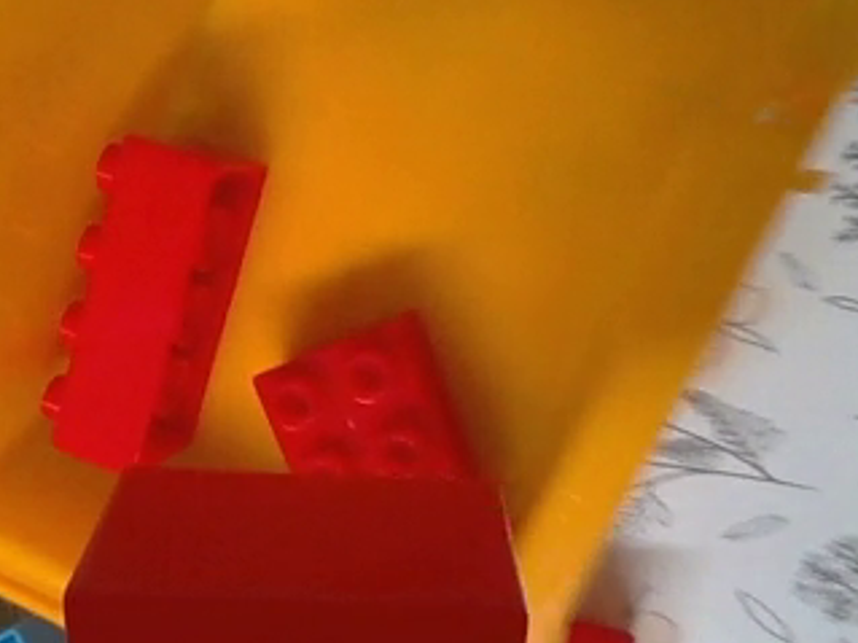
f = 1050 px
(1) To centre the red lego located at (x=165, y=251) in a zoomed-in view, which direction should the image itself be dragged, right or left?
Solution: right
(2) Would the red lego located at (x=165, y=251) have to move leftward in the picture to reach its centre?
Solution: no
